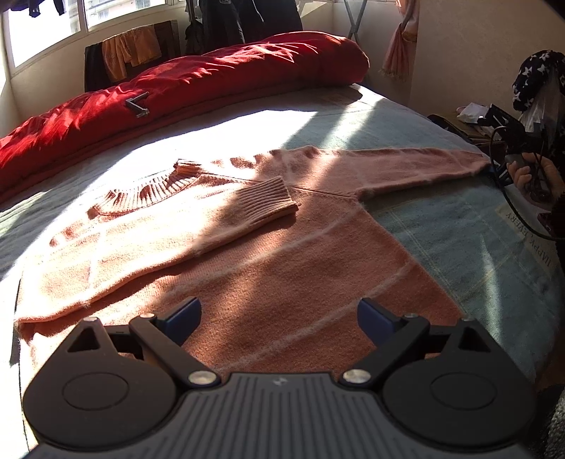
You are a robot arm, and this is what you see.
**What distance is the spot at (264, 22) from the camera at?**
121.9 cm

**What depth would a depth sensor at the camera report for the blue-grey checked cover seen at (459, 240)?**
28.8 cm

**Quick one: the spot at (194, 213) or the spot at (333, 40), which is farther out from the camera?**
the spot at (333, 40)

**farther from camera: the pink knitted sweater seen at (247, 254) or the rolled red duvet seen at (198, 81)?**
the rolled red duvet

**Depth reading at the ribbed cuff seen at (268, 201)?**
31.8 cm

